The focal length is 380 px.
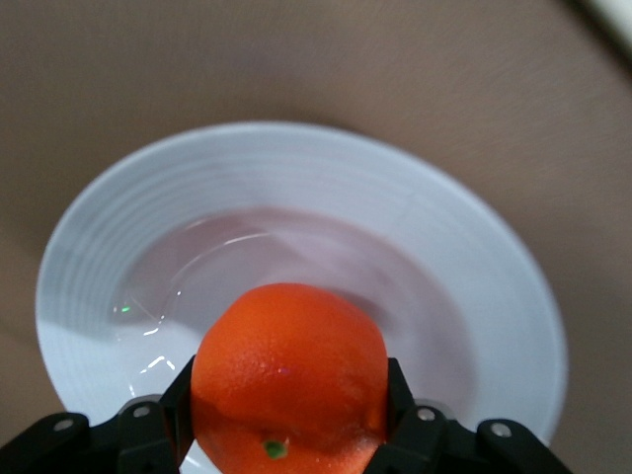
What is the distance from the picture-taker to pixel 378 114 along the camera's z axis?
14.1 cm

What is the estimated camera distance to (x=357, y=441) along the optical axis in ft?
0.389

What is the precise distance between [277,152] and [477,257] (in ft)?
0.265

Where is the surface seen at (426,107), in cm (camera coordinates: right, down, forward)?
(3.9, -4.9, 13.8)

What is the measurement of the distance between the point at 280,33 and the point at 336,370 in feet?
0.382

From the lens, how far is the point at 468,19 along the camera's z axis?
0.126 meters

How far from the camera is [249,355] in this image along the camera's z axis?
118 mm

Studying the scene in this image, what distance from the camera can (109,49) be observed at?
0.144 meters

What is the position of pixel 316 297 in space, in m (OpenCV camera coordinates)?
(-0.001, 0.020, 0.133)

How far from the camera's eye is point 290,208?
152 millimetres

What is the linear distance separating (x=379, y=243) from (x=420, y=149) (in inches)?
1.53

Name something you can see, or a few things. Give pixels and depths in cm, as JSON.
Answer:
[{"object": "plate", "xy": [474, 286], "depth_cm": 14.5}, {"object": "orange", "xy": [288, 375], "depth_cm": 11.6}]

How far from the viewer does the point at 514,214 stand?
0.491ft

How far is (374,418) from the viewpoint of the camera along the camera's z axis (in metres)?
0.121

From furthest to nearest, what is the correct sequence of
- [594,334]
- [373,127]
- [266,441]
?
[594,334]
[373,127]
[266,441]

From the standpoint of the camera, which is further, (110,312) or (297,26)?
(110,312)

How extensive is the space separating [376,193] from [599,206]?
0.282ft

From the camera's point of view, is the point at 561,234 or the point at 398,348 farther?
the point at 398,348
